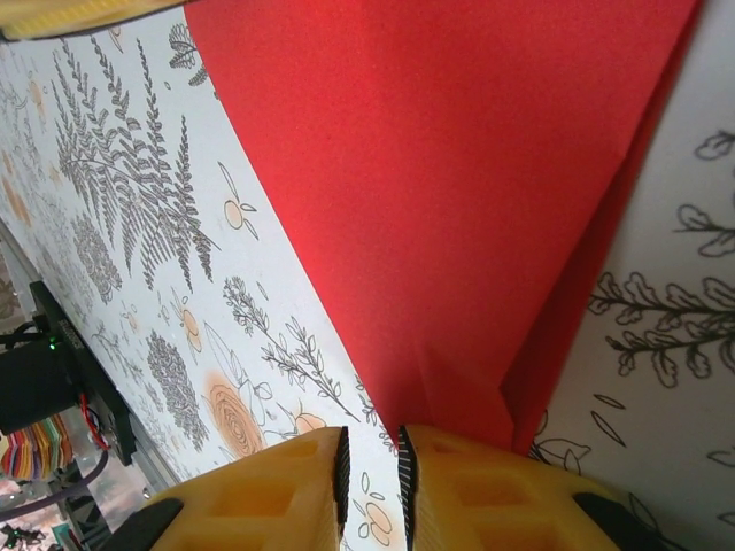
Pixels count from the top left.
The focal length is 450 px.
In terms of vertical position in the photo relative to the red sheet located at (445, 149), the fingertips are further down.
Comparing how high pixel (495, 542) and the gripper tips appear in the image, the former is lower.
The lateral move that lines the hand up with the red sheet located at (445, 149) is 1.0 centimeters to the right.
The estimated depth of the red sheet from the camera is 6.6 centimeters.
